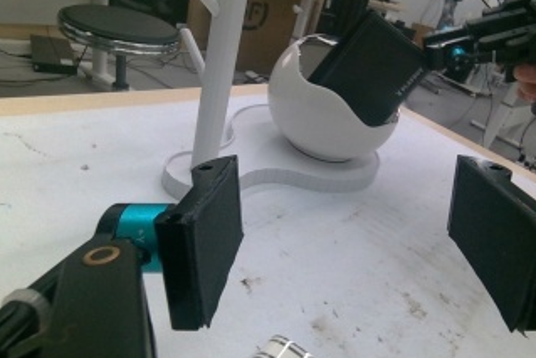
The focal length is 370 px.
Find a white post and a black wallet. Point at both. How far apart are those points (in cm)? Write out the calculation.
White post: at (224, 59), depth ≈ 24.6 cm
Black wallet: at (372, 68), depth ≈ 31.0 cm
Gap across the image ≈ 11.1 cm
Depth gap = 31.0 − 24.6 = 6.4 cm
Straight-line distance = √(gap across the image² + depth gap²) = √(11.1² + 6.4²) = 12.8 cm
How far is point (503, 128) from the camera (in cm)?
274.0
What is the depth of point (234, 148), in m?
0.339
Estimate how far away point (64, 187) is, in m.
0.249
